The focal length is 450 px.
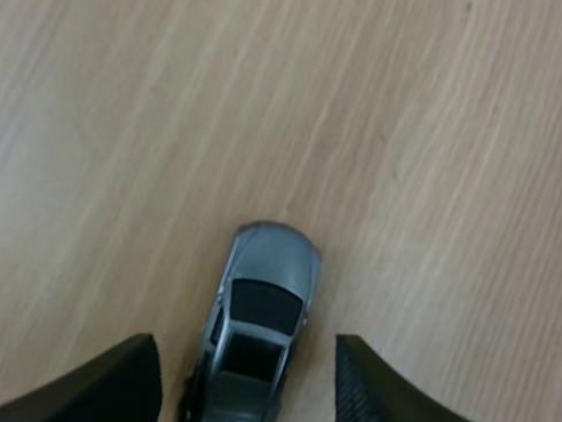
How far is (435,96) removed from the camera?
0.149 m

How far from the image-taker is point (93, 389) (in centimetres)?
8.8

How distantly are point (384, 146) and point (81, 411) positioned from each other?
0.366 ft

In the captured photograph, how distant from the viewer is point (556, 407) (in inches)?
5.75

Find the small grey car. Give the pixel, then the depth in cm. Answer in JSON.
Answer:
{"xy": [253, 336], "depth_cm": 11.4}

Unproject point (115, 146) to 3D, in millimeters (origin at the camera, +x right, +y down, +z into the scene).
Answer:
(-49, -19, 134)

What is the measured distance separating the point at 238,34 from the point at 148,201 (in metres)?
0.059

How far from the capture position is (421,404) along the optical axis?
3.19 inches

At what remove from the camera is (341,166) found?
5.62 inches

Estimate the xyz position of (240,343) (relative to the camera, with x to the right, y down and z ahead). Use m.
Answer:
(-0.010, 0.034, 0.113)

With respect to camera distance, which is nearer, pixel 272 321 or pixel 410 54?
pixel 272 321

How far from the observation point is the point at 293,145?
141mm

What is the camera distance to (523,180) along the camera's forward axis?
151 mm

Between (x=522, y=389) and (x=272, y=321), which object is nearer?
(x=272, y=321)

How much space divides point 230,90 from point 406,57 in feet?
0.197

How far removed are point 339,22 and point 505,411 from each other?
0.464 feet

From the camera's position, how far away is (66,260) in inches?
5.09
